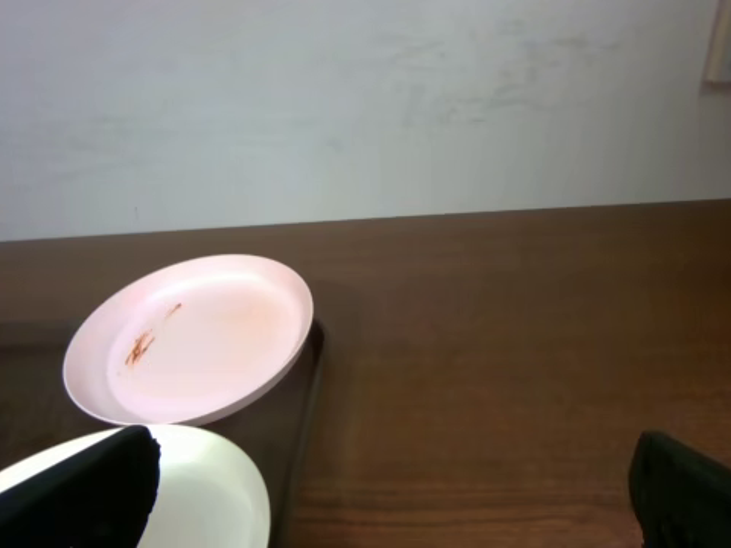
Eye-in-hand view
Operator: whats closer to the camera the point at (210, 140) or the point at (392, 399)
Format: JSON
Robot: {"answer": "point at (392, 399)"}
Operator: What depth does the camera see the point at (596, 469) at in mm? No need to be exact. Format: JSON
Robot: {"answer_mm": 278}
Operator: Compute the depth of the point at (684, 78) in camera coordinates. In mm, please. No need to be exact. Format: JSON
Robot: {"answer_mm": 526}
